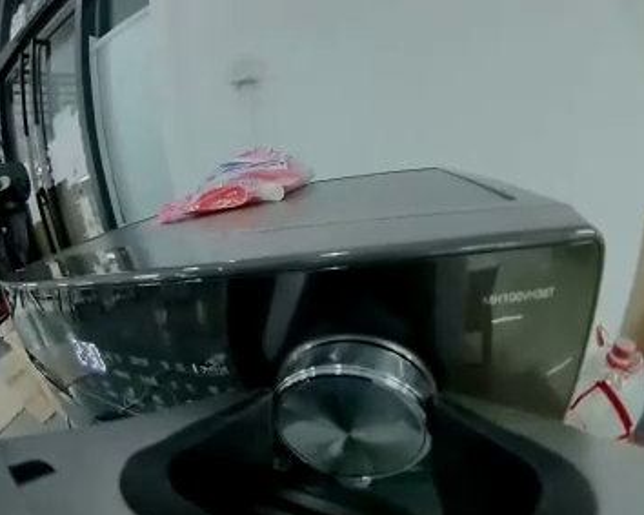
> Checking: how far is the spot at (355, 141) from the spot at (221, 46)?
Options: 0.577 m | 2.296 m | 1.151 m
0.577 m
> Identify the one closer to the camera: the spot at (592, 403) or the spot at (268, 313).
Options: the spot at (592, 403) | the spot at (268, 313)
the spot at (268, 313)
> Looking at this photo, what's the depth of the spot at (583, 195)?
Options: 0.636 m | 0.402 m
0.636 m
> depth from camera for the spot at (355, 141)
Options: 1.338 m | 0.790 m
0.790 m
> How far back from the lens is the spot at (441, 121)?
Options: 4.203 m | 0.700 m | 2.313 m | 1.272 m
0.700 m
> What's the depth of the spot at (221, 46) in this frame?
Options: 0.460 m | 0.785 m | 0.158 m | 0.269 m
0.785 m
